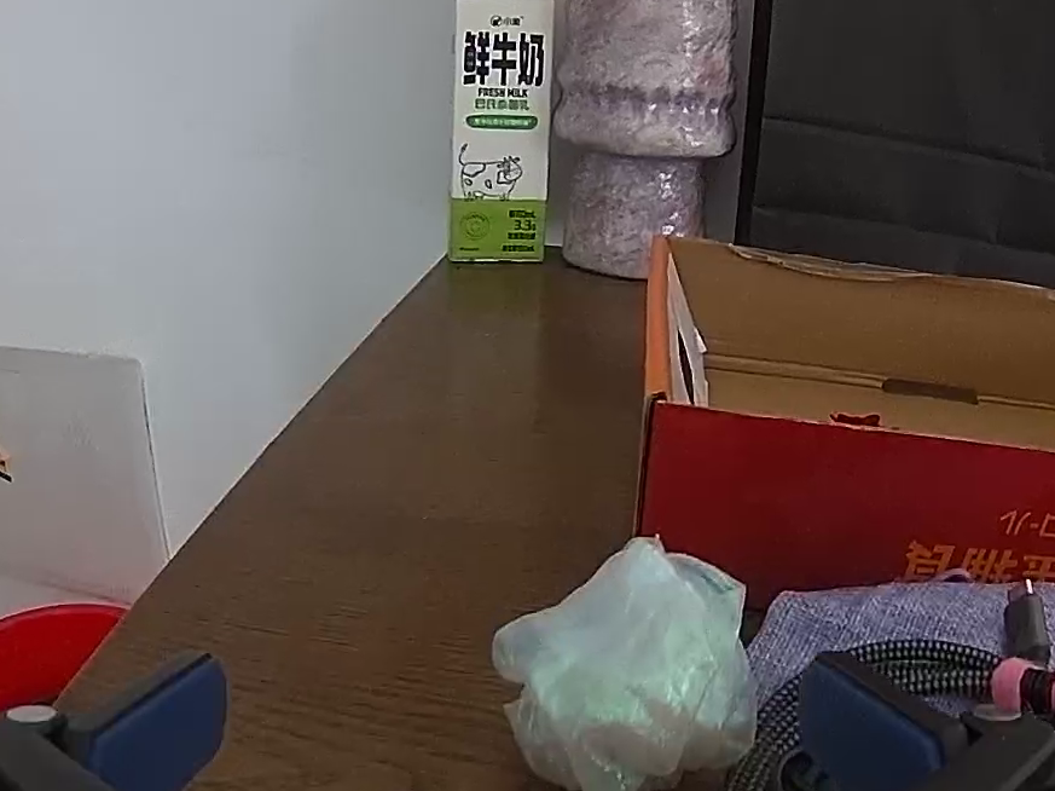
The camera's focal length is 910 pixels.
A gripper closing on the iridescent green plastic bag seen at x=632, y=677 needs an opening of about 6.0 cm.
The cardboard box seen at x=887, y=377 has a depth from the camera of 47.2 cm.
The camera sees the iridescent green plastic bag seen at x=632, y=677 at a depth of 18.6 cm.
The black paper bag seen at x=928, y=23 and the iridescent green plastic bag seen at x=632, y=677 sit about 55.9 cm from each other.
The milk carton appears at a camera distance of 59.9 cm.
